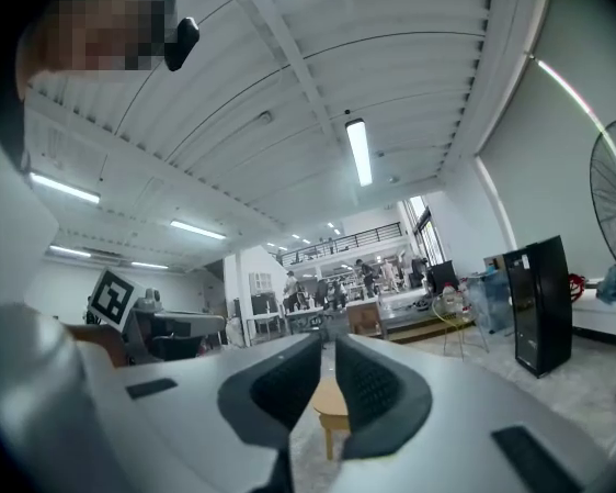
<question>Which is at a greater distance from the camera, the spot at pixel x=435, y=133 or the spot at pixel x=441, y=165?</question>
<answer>The spot at pixel x=441, y=165</answer>
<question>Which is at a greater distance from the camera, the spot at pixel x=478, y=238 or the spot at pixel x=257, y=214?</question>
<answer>The spot at pixel x=257, y=214</answer>
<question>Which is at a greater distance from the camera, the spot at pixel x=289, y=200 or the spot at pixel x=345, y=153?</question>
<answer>The spot at pixel x=289, y=200</answer>
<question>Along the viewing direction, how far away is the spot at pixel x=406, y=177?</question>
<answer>Roughly 2.84m</answer>
